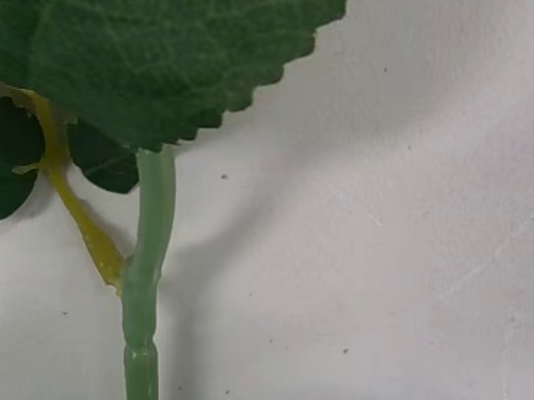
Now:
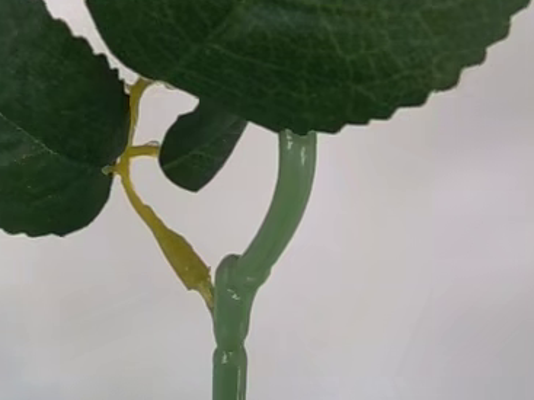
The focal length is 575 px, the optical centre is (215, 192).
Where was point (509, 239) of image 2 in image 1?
out of view
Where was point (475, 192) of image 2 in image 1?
out of view
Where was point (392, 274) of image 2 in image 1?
out of view
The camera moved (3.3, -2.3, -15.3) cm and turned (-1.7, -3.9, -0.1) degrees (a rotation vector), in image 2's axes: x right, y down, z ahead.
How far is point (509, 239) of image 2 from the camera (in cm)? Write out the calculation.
Match in image 1: out of view, so can't triangulate
Estimated depth ≈ 22.3 cm
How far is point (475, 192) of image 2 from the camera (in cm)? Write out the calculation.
Match in image 1: out of view, so can't triangulate
Estimated depth ≈ 22.1 cm
